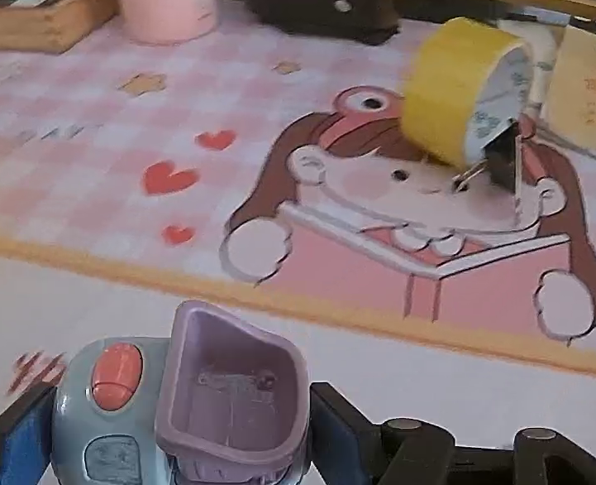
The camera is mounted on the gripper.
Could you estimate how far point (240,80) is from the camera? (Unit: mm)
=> approximately 452 mm
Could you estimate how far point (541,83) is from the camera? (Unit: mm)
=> approximately 447 mm
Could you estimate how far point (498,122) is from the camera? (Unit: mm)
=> approximately 351 mm
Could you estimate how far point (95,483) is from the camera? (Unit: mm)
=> approximately 107 mm
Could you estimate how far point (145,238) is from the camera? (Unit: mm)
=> approximately 323 mm
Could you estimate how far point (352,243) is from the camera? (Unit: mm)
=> approximately 321 mm
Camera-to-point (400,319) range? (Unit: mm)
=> approximately 284 mm
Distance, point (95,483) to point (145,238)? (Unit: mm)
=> approximately 226 mm
